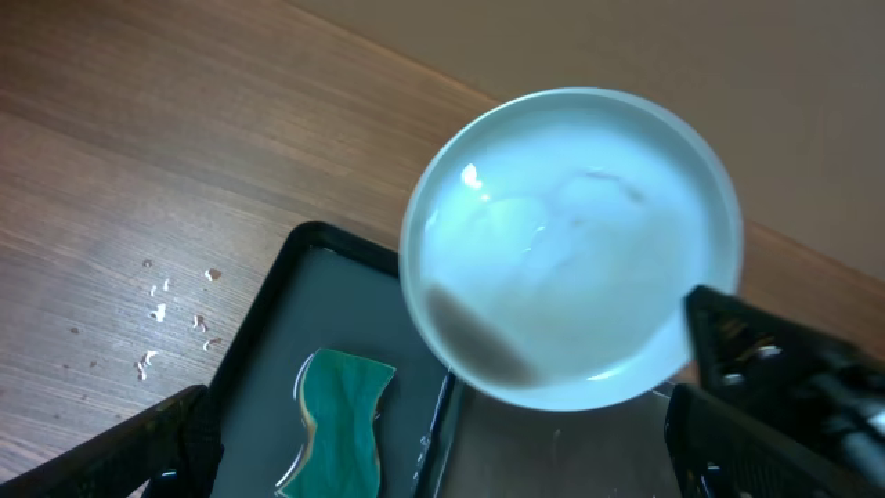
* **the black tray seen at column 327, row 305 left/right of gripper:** left
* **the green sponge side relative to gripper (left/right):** left
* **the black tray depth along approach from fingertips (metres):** 0.272
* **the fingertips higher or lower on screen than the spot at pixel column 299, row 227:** lower
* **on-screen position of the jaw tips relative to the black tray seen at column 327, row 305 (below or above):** below
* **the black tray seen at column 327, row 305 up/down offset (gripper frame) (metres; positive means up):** -0.152
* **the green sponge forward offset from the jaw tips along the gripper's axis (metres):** 0.209
